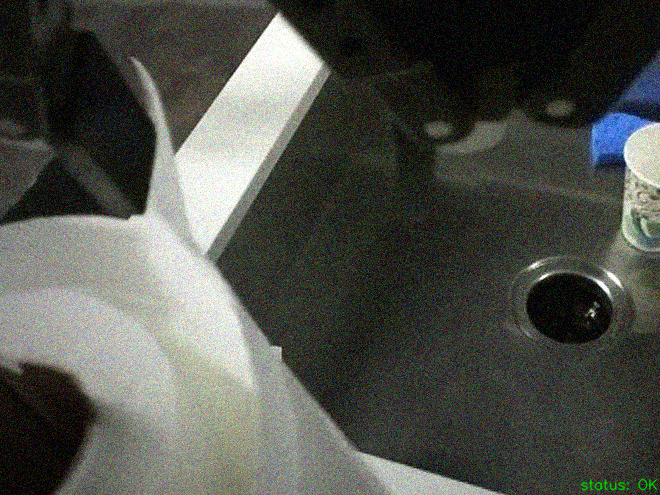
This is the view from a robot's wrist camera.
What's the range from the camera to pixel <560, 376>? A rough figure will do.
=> Its depth is about 63cm.
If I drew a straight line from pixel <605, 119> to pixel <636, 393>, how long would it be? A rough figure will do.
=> My estimate is 33cm.
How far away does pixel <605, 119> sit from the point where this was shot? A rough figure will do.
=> Roughly 81cm from the viewpoint.
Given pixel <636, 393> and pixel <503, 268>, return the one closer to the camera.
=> The closer one is pixel <636, 393>.
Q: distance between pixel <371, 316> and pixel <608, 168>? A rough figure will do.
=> Roughly 31cm in a straight line.
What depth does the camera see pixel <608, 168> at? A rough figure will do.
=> That's 79cm.
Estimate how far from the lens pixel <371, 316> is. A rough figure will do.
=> Depth: 70cm.
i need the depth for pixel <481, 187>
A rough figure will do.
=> Roughly 80cm.
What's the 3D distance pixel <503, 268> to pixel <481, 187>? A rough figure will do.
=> About 11cm, straight-line.
